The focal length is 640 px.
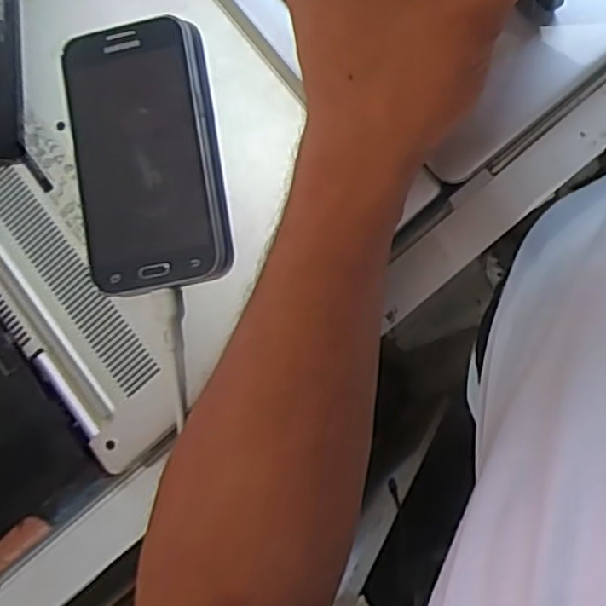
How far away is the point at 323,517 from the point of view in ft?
0.972

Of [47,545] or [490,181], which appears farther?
[47,545]

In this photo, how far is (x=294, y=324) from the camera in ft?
0.844

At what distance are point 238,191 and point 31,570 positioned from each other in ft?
0.711

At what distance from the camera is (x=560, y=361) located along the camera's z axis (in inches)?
9.66

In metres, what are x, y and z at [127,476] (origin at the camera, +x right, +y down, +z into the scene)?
(-0.078, 0.077, 0.390)

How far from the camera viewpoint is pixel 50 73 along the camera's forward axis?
35.0cm

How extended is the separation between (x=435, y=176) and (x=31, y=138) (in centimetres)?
20.7

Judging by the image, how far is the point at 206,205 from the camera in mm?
327

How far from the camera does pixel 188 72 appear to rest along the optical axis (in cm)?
31.7

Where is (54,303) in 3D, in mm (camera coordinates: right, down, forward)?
(-113, -8, 367)

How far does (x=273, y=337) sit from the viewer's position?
0.265m

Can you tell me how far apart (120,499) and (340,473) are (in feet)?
0.462

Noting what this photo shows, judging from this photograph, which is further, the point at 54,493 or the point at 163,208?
the point at 54,493

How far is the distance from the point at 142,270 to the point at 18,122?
0.102 metres

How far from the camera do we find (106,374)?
36.4 centimetres

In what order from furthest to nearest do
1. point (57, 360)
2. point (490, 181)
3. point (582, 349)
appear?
point (57, 360), point (490, 181), point (582, 349)

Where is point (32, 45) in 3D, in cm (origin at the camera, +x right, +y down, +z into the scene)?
(-13.5, -13.7, 35.6)

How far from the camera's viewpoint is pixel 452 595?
0.220 m

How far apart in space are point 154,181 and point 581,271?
0.688 feet

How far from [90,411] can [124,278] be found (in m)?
0.065

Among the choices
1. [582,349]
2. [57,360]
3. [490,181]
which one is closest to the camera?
[582,349]

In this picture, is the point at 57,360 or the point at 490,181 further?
the point at 57,360
